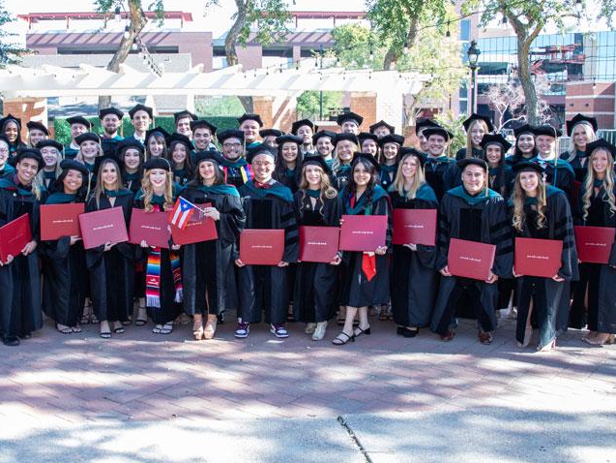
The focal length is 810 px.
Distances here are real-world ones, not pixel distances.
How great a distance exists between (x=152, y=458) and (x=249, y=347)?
2.62 m

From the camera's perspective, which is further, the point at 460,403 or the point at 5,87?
the point at 5,87

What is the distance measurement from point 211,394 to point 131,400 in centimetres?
60

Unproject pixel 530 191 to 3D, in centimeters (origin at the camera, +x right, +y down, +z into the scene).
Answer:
(191, -35, 725)

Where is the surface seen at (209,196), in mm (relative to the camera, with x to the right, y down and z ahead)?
(-925, -330, 7507)

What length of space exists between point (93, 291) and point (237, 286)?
140 cm

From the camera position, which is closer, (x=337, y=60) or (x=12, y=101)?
(x=12, y=101)

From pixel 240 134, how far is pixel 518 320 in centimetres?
334

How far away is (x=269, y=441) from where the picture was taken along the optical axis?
5065mm

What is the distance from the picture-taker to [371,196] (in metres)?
7.57

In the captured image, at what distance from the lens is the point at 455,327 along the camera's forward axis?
26.0ft

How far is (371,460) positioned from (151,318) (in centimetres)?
383

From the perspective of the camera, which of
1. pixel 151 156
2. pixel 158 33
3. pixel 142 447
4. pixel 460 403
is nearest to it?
pixel 142 447

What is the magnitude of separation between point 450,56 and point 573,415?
4592 centimetres

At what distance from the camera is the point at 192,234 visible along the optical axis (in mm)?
7398

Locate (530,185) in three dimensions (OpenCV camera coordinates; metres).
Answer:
(1.90, -0.40, 7.25)

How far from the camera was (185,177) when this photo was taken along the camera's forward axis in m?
8.56

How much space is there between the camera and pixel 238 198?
755 centimetres

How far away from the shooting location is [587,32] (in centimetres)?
3038

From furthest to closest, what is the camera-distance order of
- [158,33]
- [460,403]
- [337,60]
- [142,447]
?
1. [158,33]
2. [337,60]
3. [460,403]
4. [142,447]

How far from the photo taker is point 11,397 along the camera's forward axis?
5.80 m

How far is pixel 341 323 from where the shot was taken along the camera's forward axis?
813cm

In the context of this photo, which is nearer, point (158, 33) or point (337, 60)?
point (337, 60)
